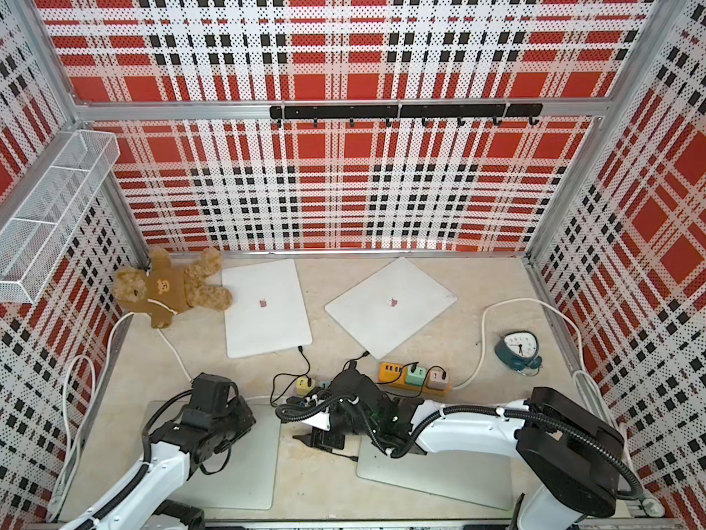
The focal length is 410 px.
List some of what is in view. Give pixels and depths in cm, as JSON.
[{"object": "black hook rail", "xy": [352, 113], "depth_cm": 89.7}, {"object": "brown teddy bear", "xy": [162, 289], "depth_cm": 104.7}, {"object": "white wire mesh basket", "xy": [17, 266], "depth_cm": 69.5}]
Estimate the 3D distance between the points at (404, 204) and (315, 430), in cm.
70.5
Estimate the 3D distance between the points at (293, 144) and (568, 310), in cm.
85.7
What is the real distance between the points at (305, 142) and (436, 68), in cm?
32.9
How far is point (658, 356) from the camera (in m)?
0.821
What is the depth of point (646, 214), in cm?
85.9
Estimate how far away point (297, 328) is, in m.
1.057
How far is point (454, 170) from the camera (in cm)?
107.7
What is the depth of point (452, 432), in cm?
55.5
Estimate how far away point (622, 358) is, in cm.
92.0
